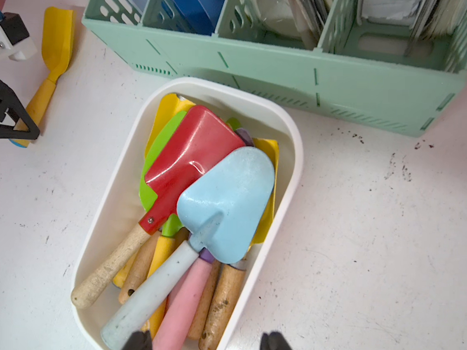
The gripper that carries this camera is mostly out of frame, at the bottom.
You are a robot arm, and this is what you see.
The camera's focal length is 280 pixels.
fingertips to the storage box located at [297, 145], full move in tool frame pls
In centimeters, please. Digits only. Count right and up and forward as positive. [+6.3, +2.4, +13.6]
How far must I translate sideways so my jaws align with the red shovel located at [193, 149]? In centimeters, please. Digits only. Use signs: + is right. -1.8
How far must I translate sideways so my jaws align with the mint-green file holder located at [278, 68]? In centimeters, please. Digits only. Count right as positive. +5.2
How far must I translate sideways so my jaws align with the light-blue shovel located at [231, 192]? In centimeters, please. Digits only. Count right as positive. +1.5
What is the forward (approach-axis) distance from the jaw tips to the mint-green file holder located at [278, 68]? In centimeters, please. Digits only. 17.4
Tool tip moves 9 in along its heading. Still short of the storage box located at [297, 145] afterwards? no
